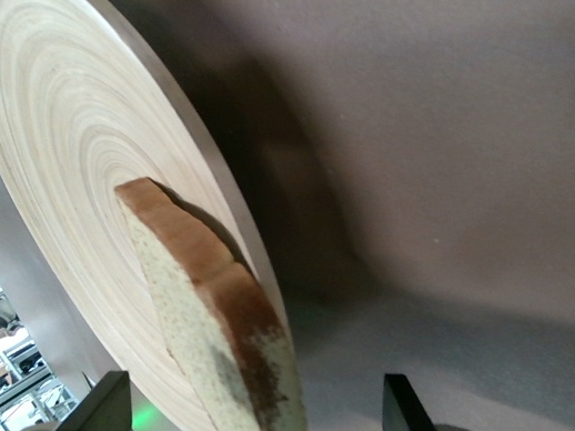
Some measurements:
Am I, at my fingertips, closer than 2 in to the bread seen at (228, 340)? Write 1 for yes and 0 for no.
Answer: 1
